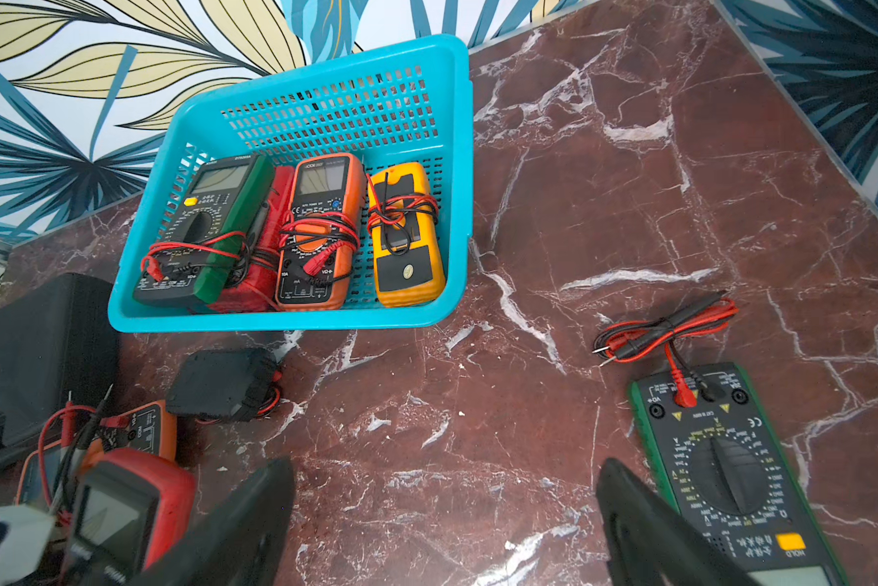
The red-and-black multimeter at pixel x=136, y=490, left or right of the fingertips, and how much?
1. 216 millimeters right
2. 216 millimeters left
=> 2. 216 millimeters left
Needed: the hand-frame displacement taking the fingertips to the green multimeter at pixel x=228, y=189.
1. 224 millimeters right, 16 millimeters up and 289 millimeters forward
2. 224 millimeters left, 16 millimeters up and 289 millimeters forward
=> 2. 224 millimeters left, 16 millimeters up and 289 millimeters forward
to point at the teal basket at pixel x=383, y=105 how must the gripper move in left right and up down
1. 66 millimeters left and 89 millimeters down
2. 66 millimeters right and 89 millimeters up
3. 66 millimeters left and 89 millimeters up
4. 66 millimeters right and 89 millimeters down
=> 3. 66 millimeters left and 89 millimeters up
Along the gripper's forward direction, how far do the fingertips have left to the red-and-black multimeter at pixel x=136, y=490?
1. 48 millimeters
2. 86 millimeters
=> 2. 86 millimeters
Are you pointing at the yellow multimeter at pixel x=403, y=205 closely enough that the miss is under 19 millimeters?
1. No
2. Yes
=> 1. No
Is the orange multimeter at pixel x=320, y=228 left or right of the robot hand?
1. right
2. left
=> 2. left
For the hand to aim right at the red-and-black multimeter at pixel x=136, y=490, up or down according to its camera?
1. up
2. down
=> 2. down
